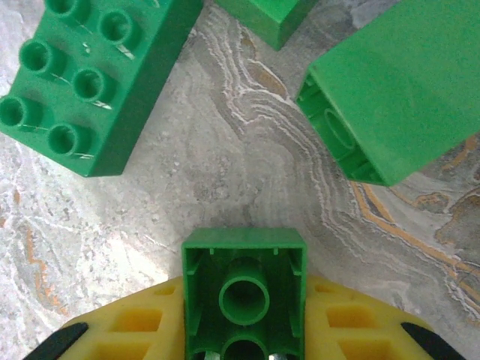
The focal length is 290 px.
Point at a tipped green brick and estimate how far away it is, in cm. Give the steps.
Position in the image: (397, 82)
Endpoints: (369, 23), (452, 147)
Apparent size = √((452 - 369)² + (147 - 23)²) = 149 px
Real size ≈ 3.1 cm
Distance from the camera = focal length · real size / apparent size = 290 · 3.1 / 149 = 6.0 cm
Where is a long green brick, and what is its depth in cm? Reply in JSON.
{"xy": [82, 76], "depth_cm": 7.6}
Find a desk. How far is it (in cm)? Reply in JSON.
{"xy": [225, 149], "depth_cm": 9.6}
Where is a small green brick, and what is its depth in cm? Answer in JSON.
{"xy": [244, 274], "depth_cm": 7.9}
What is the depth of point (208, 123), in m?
0.096
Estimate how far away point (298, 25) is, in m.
0.091
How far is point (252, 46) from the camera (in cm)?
9.4
